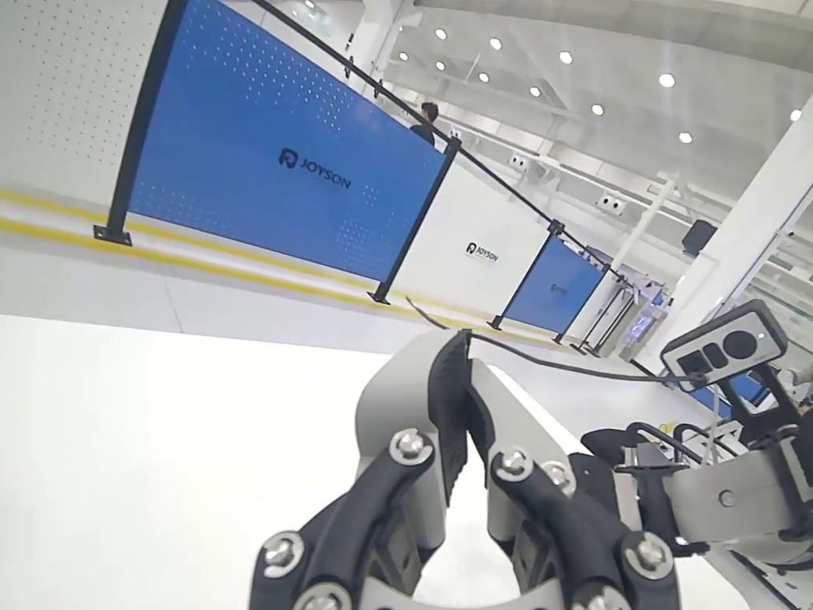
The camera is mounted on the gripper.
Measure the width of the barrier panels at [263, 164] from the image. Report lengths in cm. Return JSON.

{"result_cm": 94.9}

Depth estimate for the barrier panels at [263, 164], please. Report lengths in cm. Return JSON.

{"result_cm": 186.3}

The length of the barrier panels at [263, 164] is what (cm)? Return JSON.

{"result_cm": 145.1}

